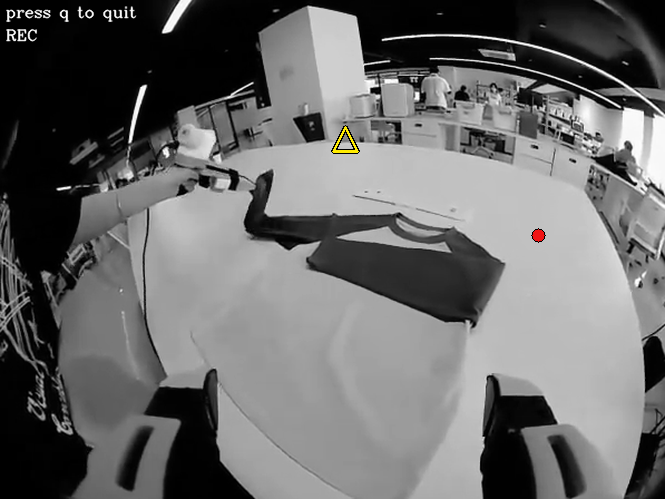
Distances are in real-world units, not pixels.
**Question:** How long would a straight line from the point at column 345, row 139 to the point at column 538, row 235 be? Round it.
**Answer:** The distance separating the point at column 345, row 139 and the point at column 538, row 235 is roughly 279 centimeters.

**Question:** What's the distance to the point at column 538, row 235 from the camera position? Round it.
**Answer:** The estimated depth of the point at column 538, row 235 from the camera is 36 centimeters.

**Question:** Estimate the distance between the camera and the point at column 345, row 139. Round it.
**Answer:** In camera coordinates, the point at column 345, row 139 has a depth of 277 centimeters.

